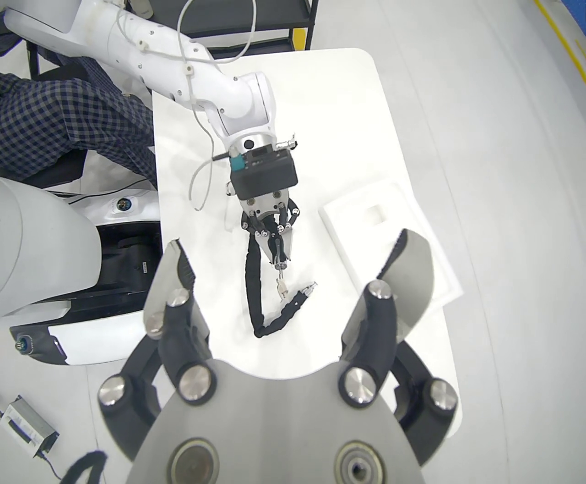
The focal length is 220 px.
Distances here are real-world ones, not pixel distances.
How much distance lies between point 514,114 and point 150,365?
222.0 cm

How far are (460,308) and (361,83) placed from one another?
46.45 inches

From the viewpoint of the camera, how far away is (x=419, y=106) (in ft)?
4.234

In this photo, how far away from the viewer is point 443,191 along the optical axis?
1198mm

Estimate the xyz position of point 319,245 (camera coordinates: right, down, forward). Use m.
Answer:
(0.076, 0.028, 0.498)

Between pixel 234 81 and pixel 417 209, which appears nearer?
pixel 234 81

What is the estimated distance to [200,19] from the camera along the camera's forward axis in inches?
32.56

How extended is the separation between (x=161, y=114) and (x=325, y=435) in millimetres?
670

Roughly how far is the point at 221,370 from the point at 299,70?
2.267 feet

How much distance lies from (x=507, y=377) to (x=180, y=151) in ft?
5.887

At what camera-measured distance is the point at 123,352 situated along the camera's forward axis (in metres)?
0.697

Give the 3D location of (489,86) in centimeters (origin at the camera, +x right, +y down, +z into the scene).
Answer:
(141.5, -101.6, 135.5)

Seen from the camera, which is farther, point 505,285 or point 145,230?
point 505,285

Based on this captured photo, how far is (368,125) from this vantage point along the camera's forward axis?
547mm

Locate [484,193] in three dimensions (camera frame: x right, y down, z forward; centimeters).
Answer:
(117.7, -23.5, 120.9)

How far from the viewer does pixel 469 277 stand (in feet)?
3.649

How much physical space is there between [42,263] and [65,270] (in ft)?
0.147

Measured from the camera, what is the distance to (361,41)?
1.355m

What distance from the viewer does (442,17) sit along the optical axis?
1.443m

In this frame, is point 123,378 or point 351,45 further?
point 351,45

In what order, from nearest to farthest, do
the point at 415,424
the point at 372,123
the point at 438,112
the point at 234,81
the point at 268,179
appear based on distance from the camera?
the point at 415,424, the point at 268,179, the point at 234,81, the point at 372,123, the point at 438,112

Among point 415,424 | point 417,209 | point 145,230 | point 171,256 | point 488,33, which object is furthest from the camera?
point 488,33

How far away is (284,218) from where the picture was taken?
31.6 cm
